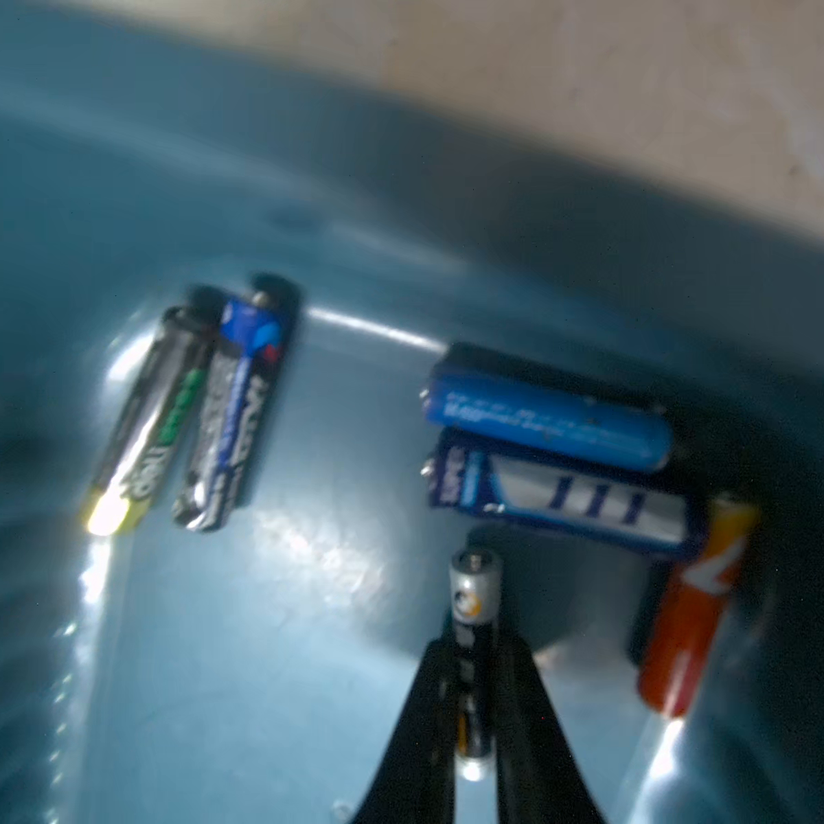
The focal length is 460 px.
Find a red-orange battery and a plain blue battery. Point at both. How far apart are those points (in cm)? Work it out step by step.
Red-orange battery: at (695, 612), depth ≈ 8.5 cm
Plain blue battery: at (547, 417), depth ≈ 7.7 cm
Offset in the image plane ≈ 4.4 cm
Depth offset = 8.5 − 7.7 = 0.8 cm
Straight-line distance = √(offset in the image plane² + depth offset²) = √(4.4² + 0.8²) = 4.5 cm
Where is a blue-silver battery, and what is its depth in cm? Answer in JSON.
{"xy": [235, 413], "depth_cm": 8.4}
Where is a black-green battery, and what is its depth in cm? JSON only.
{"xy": [145, 427], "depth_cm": 8.2}
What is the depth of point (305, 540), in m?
0.094
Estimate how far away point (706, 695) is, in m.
0.096
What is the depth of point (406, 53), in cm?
7.8
